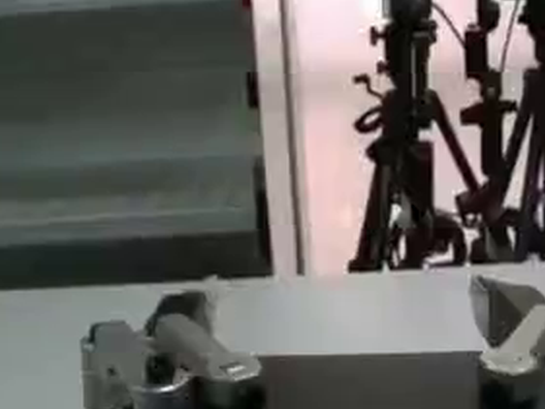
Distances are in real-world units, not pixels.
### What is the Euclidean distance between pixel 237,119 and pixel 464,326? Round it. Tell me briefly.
0.97 m

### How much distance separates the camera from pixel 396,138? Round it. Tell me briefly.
1.08 m.

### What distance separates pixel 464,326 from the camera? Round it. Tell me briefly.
I'd estimate 0.46 m.

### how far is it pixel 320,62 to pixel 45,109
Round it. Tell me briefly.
Close to 0.60 m.

